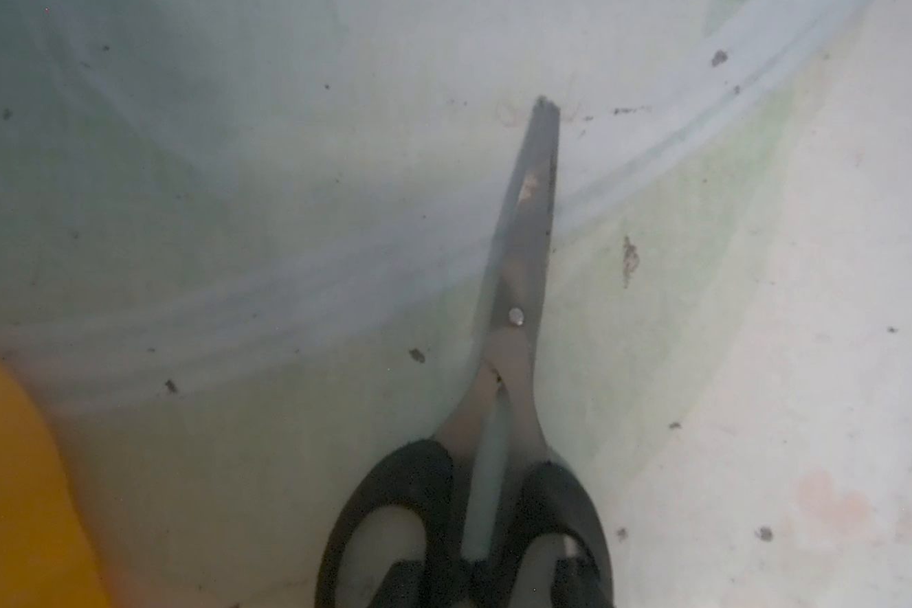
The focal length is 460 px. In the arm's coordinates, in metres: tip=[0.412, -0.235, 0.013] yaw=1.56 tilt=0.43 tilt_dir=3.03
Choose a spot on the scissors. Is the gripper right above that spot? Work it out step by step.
Scissors: pixel (417, 479)
Where the gripper would land: (490, 558)
Offset right in the picture ~ -0.014 m
Offset up in the picture ~ 0.020 m
Picture right, in the arm's axes = (cos(yaw), sin(yaw)) = (cos(1.56), sin(1.56)) = (0.011, 1.000)
Picture up, in the arm's axes = (-sin(yaw), cos(yaw)) = (-1.000, 0.011)
Move = offset right * picture right + offset up * picture up = -0.014 * (0.011, 1.000) + 0.020 * (-1.000, 0.011) = (-0.020, -0.014) m
Goal = tip + move = (0.412, -0.235) + (-0.020, -0.014) = (0.392, -0.249) m
Length of the move = sqrt((-0.020)**2 + (-0.014)**2) = 0.024 m
Lined up (within 0.02 m)? 0.024 >= 0.02, so no
